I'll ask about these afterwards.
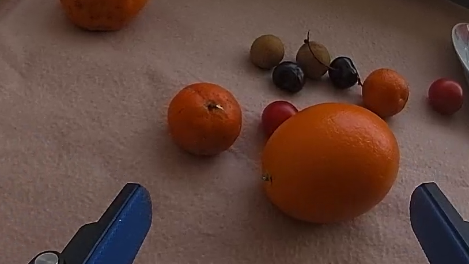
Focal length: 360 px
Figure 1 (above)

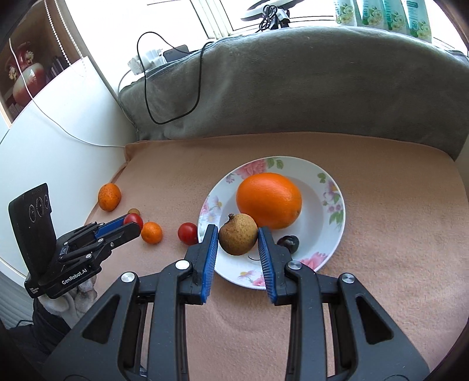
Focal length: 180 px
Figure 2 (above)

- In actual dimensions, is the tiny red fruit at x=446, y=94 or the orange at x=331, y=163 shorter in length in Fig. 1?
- The tiny red fruit
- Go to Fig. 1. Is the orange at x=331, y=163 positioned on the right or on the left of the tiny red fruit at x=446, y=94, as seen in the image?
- Left
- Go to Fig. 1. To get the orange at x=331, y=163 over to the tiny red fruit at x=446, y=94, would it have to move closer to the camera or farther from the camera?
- Farther
